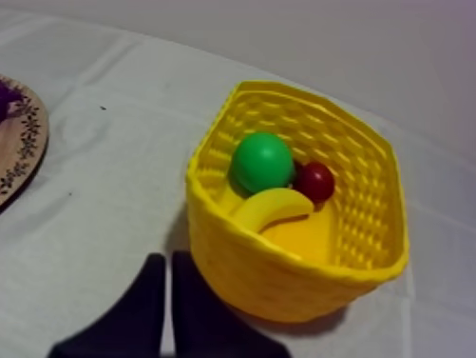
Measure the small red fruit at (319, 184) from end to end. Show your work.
Real span ≈ 4.8 cm
Edge pixels: (296, 168), (332, 194)
Span in the image = √((332 − 296)² + (194 − 168)²) = 44 px
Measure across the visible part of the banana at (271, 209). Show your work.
Real span ≈ 3.1 cm
Edge pixels: (265, 191), (276, 221)
Span in the image = √((276 − 265)² + (221 − 191)²) = 32 px
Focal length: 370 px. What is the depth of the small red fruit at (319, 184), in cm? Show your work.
Distance = focal length × real span ÷ span in the image = 370 × 4.8 ÷ 44 = 40.4 cm
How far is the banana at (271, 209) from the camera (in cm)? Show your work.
Distance = focal length × real span ÷ span in the image = 370 × 3.1 ÷ 32 = 35.8 cm
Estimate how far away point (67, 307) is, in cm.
26.3
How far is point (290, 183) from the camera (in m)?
0.377
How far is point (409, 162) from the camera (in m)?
0.513
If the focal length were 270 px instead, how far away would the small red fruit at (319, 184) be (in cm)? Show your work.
Distance = focal length × real span ÷ span in the image = 270 × 4.8 ÷ 44 = 29.5 cm
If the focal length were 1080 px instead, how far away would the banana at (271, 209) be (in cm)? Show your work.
Distance = focal length × real span ÷ span in the image = 1080 × 3.1 ÷ 32 = 104.6 cm
